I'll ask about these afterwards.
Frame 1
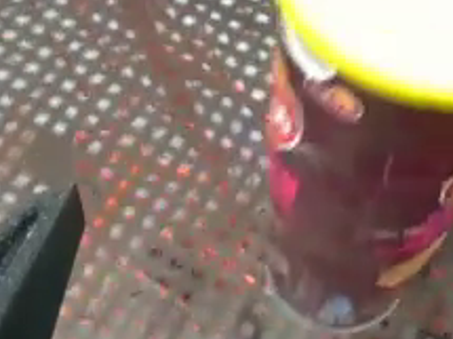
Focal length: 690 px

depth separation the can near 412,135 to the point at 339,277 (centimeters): 9
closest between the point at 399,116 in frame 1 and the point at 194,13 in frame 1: point at 399,116 in frame 1
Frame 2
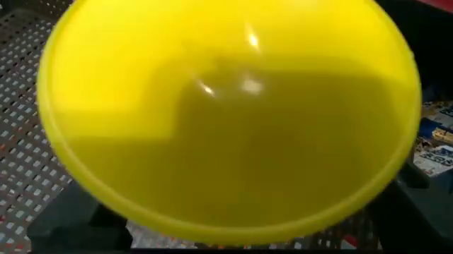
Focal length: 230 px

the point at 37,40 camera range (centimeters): 29
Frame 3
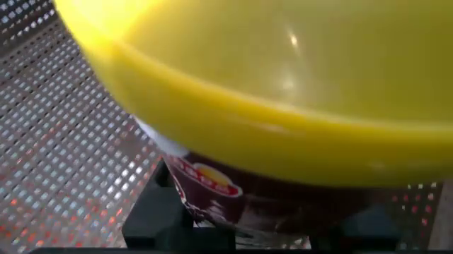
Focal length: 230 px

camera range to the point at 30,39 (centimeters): 30
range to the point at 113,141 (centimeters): 27
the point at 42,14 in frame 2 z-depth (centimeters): 30
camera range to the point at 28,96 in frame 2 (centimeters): 27
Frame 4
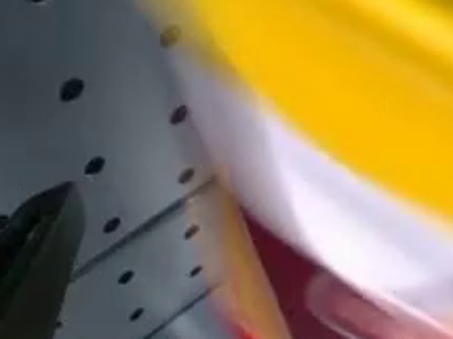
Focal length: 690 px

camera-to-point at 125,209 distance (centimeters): 19
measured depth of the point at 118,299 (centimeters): 21
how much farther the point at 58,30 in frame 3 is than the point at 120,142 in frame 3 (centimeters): 5
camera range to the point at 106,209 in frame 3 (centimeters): 26
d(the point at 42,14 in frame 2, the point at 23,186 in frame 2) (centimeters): 22
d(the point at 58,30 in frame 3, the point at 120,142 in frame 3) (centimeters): 19
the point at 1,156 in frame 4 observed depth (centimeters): 15
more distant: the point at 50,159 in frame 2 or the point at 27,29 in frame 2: point at 27,29 in frame 2
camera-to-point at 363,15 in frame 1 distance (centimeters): 12
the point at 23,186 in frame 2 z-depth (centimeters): 23
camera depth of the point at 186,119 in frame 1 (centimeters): 35
